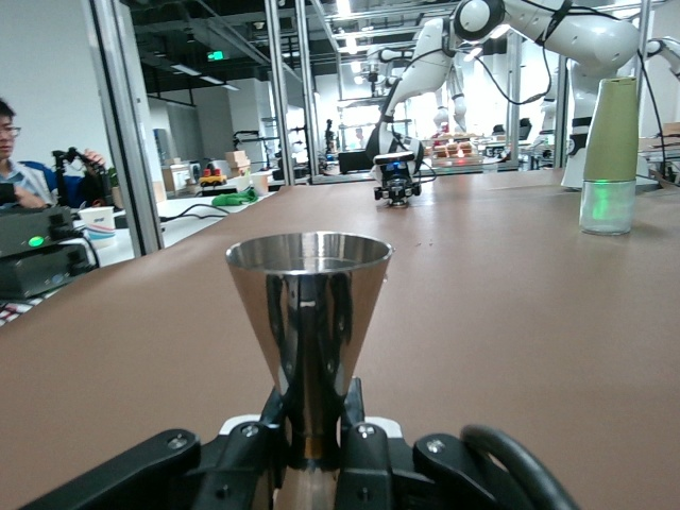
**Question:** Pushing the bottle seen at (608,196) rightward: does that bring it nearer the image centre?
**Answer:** No

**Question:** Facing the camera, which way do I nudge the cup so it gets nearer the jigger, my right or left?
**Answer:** Left

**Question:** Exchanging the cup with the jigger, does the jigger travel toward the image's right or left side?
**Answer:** Left

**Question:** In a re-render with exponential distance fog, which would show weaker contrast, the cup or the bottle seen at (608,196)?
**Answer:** The cup

